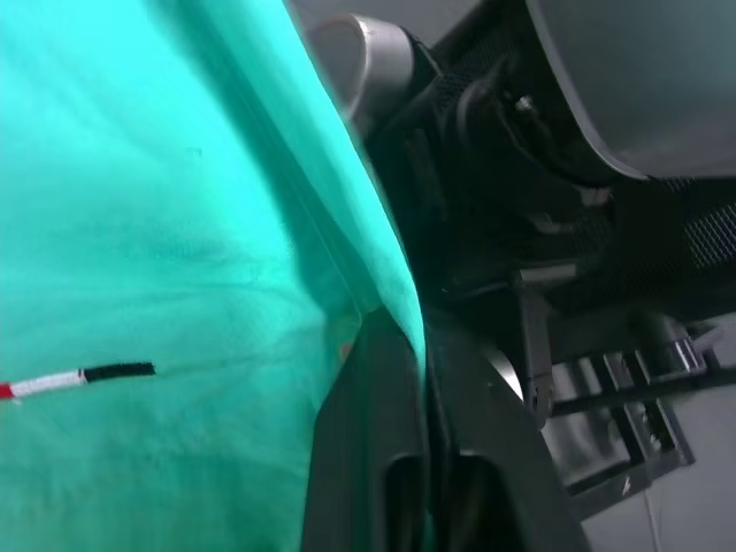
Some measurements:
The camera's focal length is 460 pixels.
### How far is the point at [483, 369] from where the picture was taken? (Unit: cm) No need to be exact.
7 cm

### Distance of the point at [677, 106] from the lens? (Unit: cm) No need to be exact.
13 cm

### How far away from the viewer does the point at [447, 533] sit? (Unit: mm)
64 mm

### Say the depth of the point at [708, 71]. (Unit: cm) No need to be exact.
13 cm

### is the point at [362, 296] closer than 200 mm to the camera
Yes

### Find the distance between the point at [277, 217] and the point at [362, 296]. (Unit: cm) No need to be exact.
3 cm

